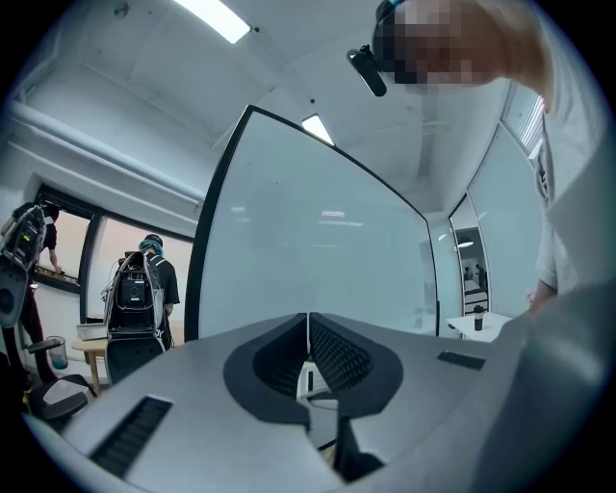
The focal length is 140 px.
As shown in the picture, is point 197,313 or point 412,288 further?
point 412,288

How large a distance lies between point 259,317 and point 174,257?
8.225 ft

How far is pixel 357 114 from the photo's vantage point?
5.141 feet

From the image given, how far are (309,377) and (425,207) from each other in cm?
348.1

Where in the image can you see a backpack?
(144,288)

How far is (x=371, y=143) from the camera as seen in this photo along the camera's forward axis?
2017 mm

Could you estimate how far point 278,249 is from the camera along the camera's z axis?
25.5cm

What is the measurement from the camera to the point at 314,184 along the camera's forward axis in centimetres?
33.5

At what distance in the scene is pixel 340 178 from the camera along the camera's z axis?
396mm

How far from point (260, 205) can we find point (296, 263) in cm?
12.6

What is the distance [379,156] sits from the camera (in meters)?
2.233

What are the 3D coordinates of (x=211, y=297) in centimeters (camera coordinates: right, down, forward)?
(-14.2, 7.6, 18.3)

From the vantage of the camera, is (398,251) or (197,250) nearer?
(197,250)

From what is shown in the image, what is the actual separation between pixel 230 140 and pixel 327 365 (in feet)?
1.234

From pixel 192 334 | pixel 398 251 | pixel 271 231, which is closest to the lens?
pixel 192 334

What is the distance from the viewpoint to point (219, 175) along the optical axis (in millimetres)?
218

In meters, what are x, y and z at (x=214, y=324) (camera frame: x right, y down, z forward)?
(-0.138, 0.117, 0.175)

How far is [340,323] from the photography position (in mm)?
89
